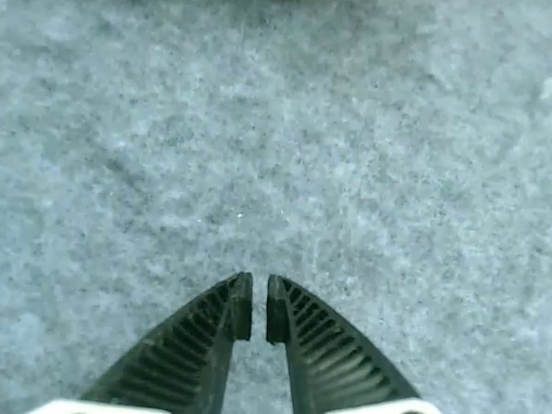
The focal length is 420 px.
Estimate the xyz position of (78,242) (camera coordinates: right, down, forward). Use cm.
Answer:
(-6.2, 1.1, 13.3)

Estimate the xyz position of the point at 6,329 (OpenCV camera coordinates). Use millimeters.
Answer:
(-82, 37, 128)

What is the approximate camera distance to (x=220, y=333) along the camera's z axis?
99 millimetres

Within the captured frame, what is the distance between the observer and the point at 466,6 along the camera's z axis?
0.511ft

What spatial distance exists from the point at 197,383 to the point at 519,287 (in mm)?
117

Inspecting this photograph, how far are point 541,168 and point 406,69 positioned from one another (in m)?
0.06

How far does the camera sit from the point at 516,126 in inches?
5.97

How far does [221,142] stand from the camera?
141 millimetres

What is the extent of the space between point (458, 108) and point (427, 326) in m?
0.08

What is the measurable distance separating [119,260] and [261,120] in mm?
65

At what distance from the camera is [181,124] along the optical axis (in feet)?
0.46

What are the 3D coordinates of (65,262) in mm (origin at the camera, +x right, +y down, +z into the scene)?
(-65, 17, 132)

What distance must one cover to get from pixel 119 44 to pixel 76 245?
0.07 m

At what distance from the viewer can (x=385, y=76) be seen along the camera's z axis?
0.15 m

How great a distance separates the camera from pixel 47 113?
0.450 ft

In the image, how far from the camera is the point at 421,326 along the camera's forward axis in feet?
0.46

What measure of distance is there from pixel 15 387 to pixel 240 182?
92 mm

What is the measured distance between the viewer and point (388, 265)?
141 mm
